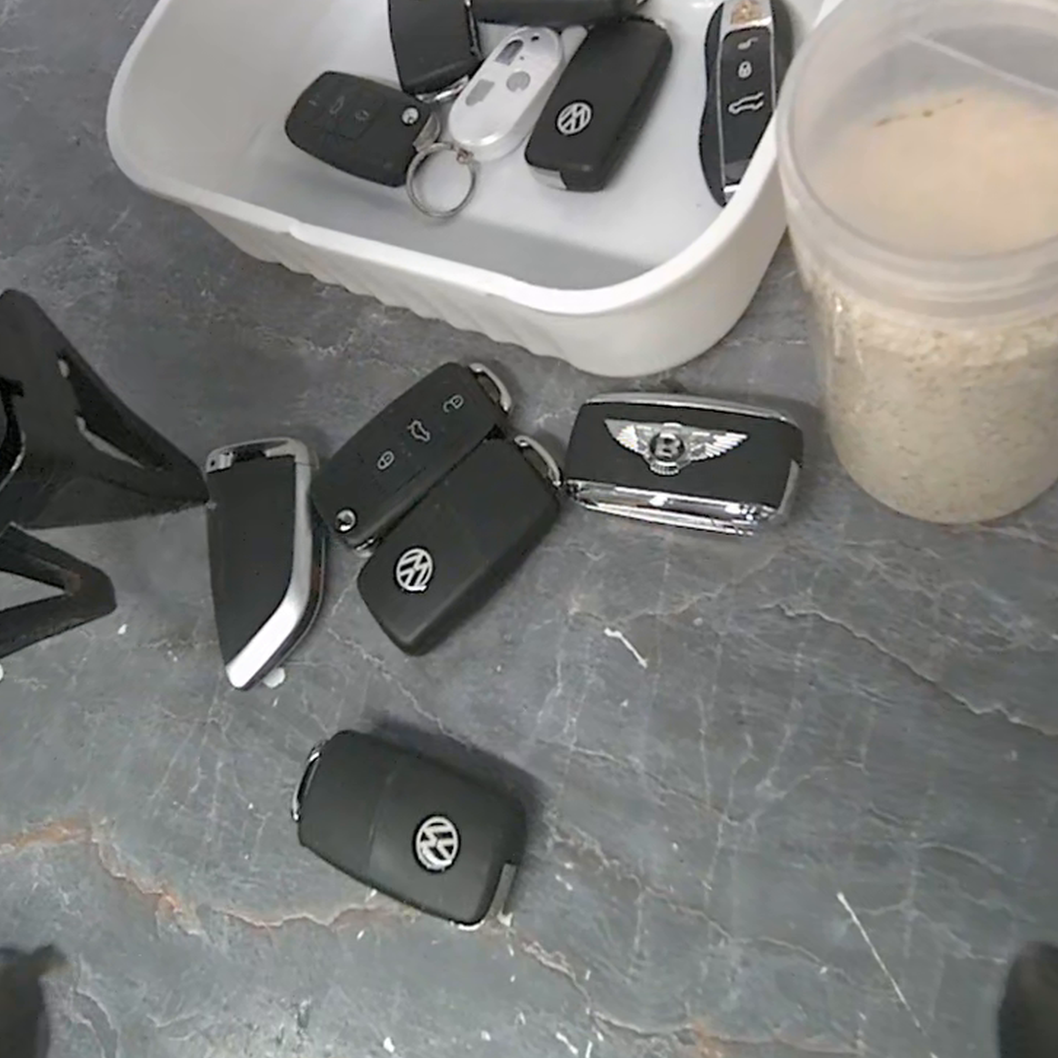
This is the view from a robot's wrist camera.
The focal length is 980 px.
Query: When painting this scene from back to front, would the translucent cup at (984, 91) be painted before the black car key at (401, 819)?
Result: No
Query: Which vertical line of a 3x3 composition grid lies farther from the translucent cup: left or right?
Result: Left
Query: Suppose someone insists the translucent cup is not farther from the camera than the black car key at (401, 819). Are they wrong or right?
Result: Right
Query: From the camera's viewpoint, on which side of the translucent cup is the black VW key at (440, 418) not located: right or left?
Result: Right
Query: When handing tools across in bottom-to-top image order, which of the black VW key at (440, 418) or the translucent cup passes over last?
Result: The translucent cup
